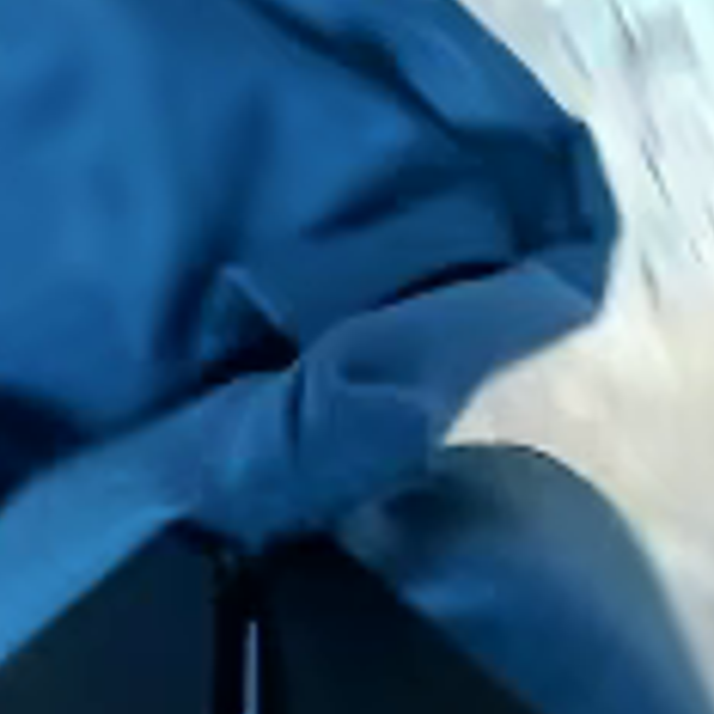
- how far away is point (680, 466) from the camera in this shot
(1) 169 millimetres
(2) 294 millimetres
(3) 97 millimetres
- (2)
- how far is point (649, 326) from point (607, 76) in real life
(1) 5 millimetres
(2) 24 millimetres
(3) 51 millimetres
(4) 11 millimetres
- (3)
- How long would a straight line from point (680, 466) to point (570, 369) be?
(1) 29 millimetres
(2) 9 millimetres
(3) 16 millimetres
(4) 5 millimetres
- (1)
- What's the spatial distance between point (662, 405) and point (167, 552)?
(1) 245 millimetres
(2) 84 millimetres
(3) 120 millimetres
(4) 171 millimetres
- (4)
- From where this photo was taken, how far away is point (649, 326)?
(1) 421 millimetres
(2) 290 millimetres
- (2)
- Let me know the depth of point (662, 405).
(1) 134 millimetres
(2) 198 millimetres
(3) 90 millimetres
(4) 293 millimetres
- (4)
